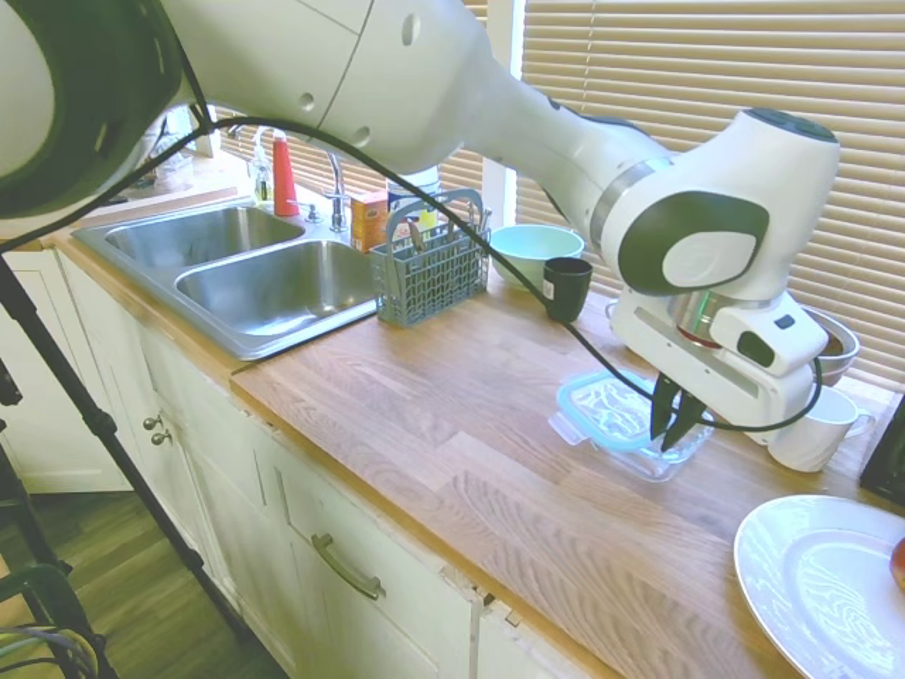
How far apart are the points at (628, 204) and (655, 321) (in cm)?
19.4
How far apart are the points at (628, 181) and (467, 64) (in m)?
0.165
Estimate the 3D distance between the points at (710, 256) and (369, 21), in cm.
26.6
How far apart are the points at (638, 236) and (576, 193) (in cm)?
8.6
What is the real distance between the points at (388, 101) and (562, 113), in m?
0.208
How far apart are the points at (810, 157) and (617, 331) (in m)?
0.256
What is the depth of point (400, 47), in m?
0.255
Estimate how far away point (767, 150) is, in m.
0.369
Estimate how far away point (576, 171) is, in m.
0.443
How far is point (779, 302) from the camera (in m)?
0.443
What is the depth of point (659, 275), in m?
0.383
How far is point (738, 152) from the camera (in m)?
0.372
